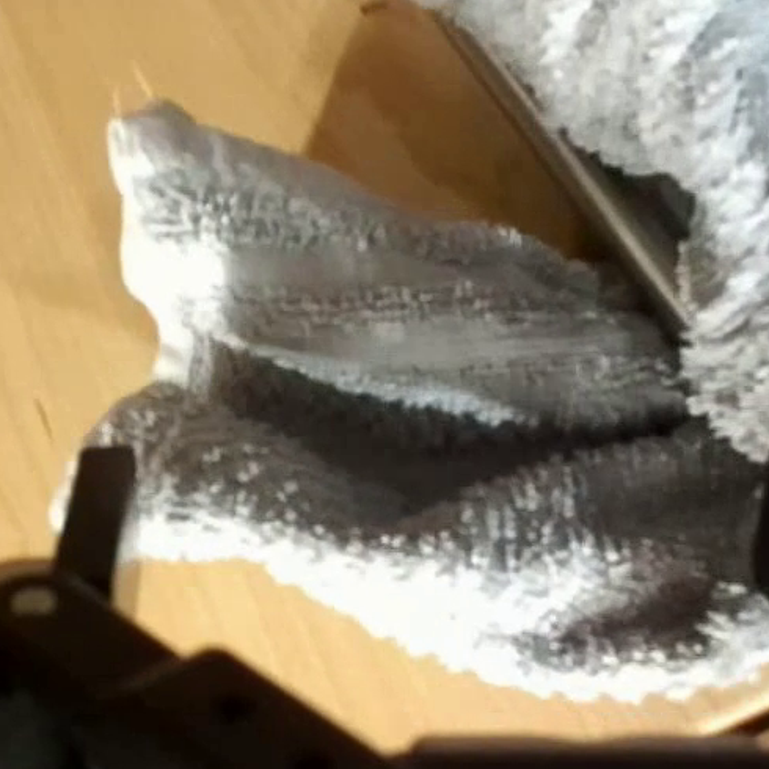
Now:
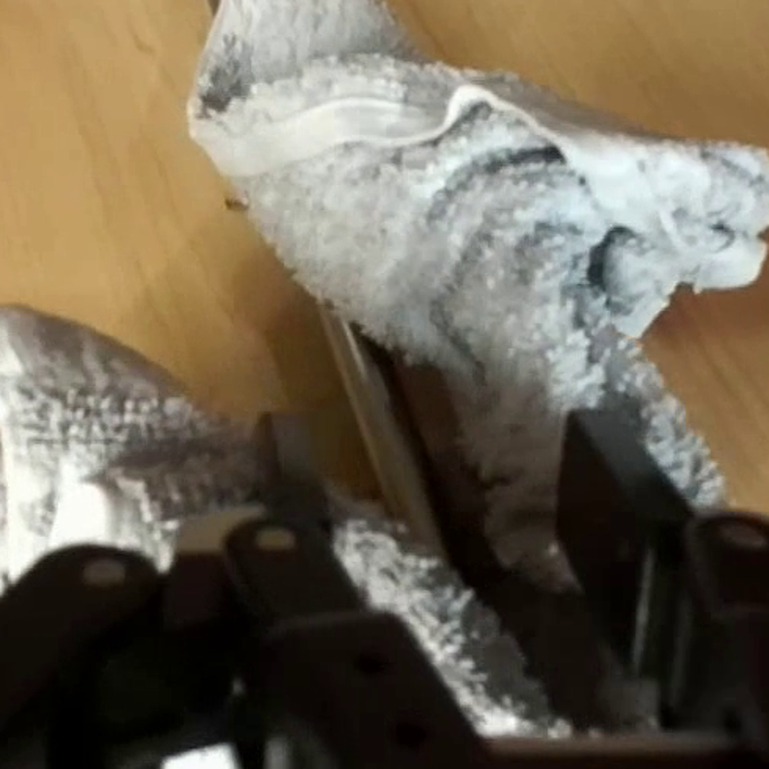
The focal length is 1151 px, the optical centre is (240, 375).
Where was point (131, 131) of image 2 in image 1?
out of view
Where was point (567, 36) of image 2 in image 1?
out of view
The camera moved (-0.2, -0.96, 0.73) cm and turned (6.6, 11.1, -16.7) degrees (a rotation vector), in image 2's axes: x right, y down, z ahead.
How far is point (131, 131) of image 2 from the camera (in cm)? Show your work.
In image 1: out of view, so can't triangulate
Estimated depth ≈ 30.3 cm
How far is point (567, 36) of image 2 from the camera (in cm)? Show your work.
In image 1: out of view, so can't triangulate
Estimated depth ≈ 33.8 cm
